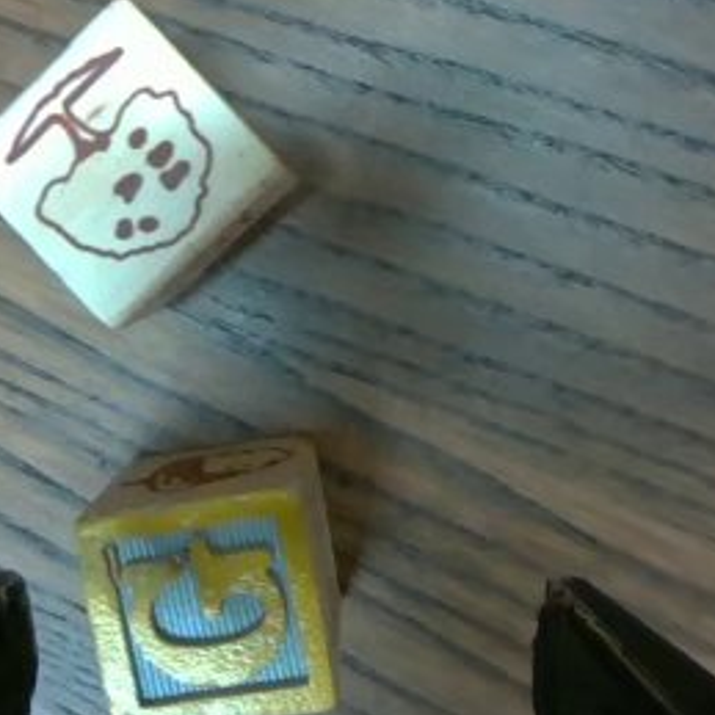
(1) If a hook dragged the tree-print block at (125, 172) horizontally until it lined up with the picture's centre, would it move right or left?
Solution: right
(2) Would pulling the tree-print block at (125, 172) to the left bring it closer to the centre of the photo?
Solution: no
